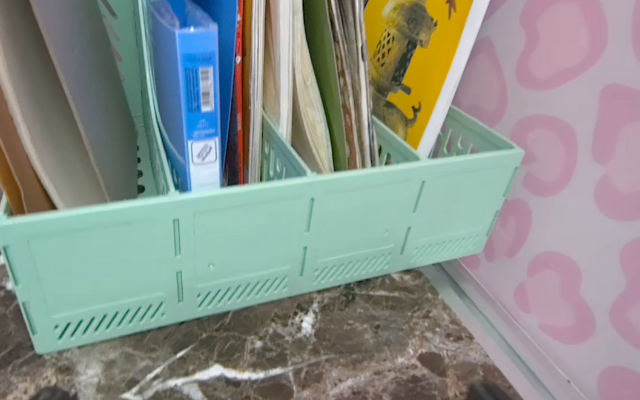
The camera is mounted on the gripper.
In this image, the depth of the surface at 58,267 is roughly 193 millimeters.
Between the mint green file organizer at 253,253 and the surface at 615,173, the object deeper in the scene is the surface at 615,173.
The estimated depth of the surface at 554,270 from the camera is 347 millimeters.
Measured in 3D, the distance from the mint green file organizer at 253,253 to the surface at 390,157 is 130 millimeters.
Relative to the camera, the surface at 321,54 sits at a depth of 267 millimeters.
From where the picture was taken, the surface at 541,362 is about 357 millimeters away.
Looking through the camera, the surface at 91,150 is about 218 millimeters away.
